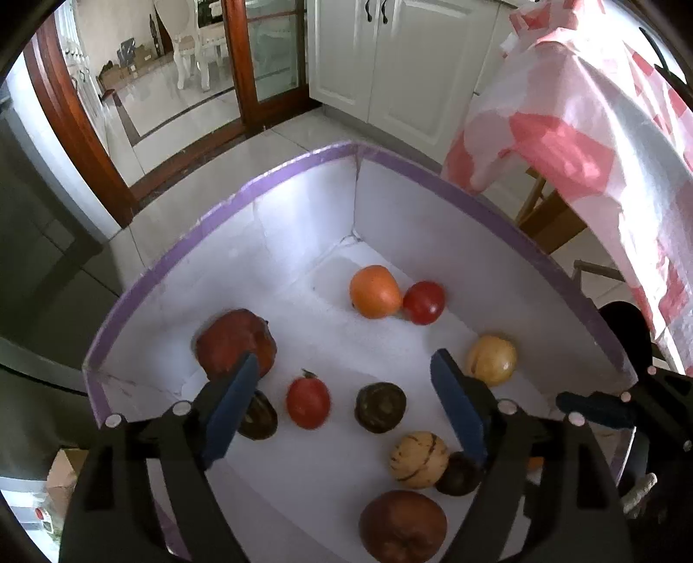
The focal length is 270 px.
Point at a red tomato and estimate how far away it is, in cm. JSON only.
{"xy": [425, 302], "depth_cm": 20.7}
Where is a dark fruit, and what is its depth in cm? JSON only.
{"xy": [380, 406], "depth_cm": 17.5}
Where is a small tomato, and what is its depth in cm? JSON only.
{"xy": [309, 401], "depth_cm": 17.5}
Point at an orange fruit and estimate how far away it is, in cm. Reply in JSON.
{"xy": [374, 290], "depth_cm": 20.6}
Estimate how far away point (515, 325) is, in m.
0.180
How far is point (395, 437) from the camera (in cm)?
18.4
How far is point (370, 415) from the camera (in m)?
0.170
